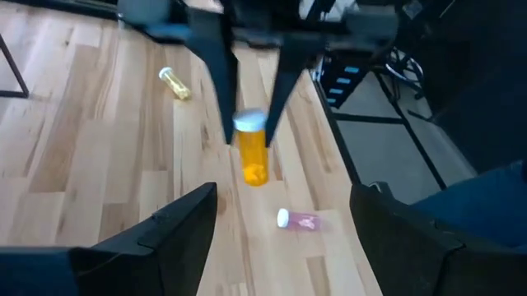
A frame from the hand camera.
Q: Suppose someone nudged the yellow bottle at (x=167, y=76) closer to the gripper. In the camera's view, would it shift right or left? Format: JSON
A: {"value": "right"}
Q: If someone denied that the pink bottle at (x=300, y=221) is farther from the camera than the orange medicine bottle at (x=249, y=118), would they be wrong or right? Format: JSON
A: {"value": "wrong"}
Q: Scanning the photo from top to bottom, do you reach the pink bottle at (x=300, y=221) before the yellow bottle at (x=167, y=76)? Format: JSON
A: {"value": "no"}
Q: If the yellow bottle at (x=167, y=76) were nudged slightly to the left in the image, would the gap between it and the orange medicine bottle at (x=249, y=118) in the photo shrink? Format: JSON
A: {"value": "no"}
Q: Suppose a depth sensor's output is colored so far things are bright and near things are dark. Which of the orange medicine bottle at (x=249, y=118) or the yellow bottle at (x=167, y=76) shows up darker? Format: JSON
A: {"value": "the orange medicine bottle"}
Q: If the next step is grabbing the pink bottle at (x=300, y=221), which way, right or left in the camera image, should the gripper head? Format: JSON
A: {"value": "right"}
